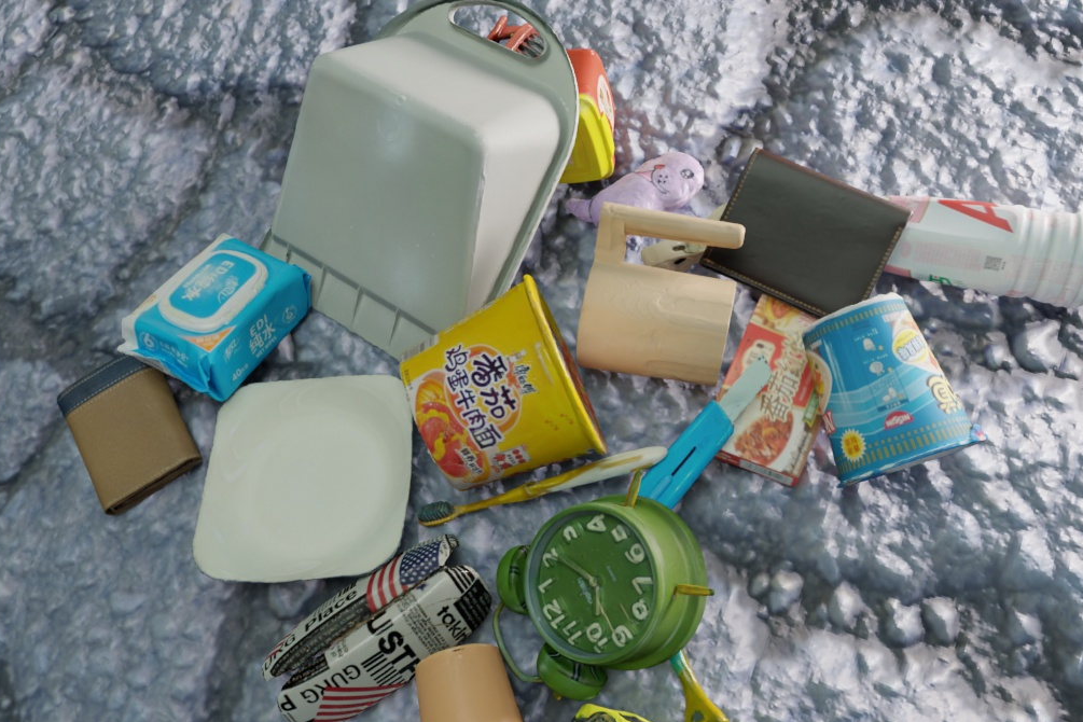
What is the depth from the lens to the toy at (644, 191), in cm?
80.0
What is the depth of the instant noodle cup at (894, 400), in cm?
66.4
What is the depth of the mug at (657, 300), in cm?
72.2
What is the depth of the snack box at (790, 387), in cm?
72.7
